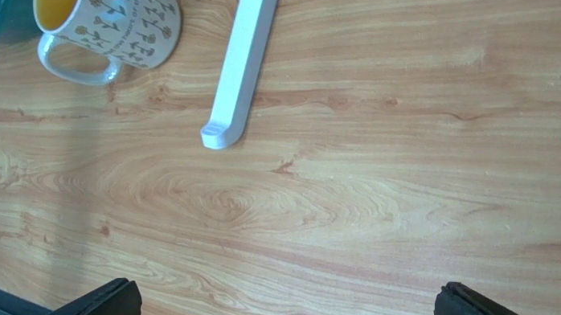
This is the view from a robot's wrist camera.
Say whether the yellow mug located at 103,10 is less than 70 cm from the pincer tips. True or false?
True
